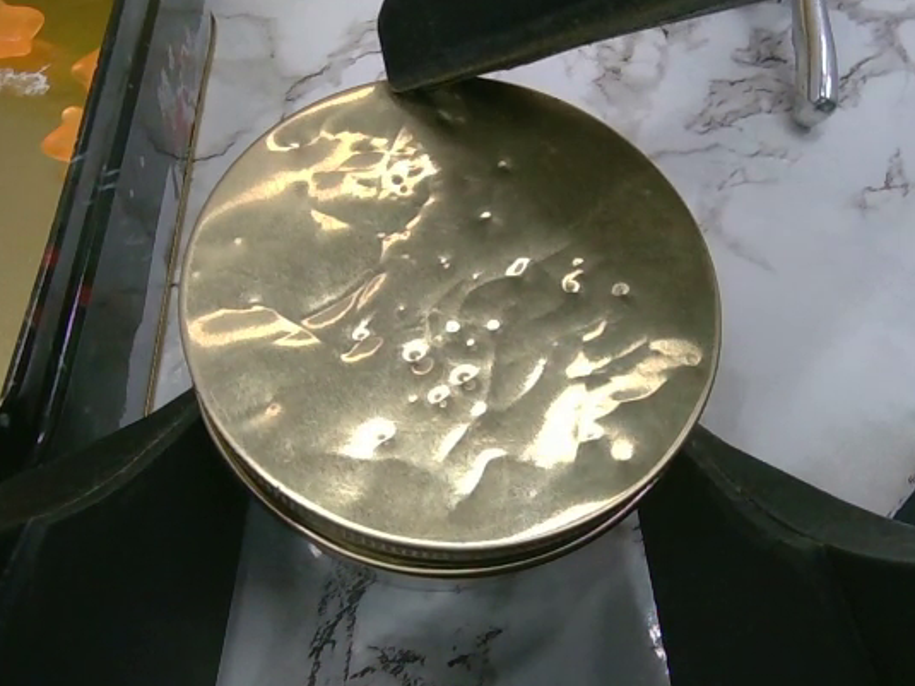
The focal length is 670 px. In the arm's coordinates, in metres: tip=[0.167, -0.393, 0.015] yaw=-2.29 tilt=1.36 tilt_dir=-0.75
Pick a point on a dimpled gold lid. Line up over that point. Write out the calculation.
Dimpled gold lid: at (450, 305)
Going straight down, the gripper lands at: (458, 410)
Error right in the image ≈ -0.006 m
Error up in the image ≈ -0.004 m
Image right, in the arm's axes = (cos(yaw), sin(yaw)) = (cos(-2.29), sin(-2.29)) = (-0.659, -0.752)
Image up, in the arm's axes = (-sin(yaw), cos(yaw)) = (0.752, -0.659)
Move = error right × image right + error up × image up = -0.006 × (-0.659, -0.752) + (-0.004) × (0.752, -0.659) = (0.001, 0.007) m
Goal = tip + move = (0.167, -0.393) + (0.001, 0.007) = (0.168, -0.386) m
Length of the move = √(0.001² + 0.007²) = 0.007 m
Lined up before the move (within 0.02 m)? 0.007 < 0.02, so yes
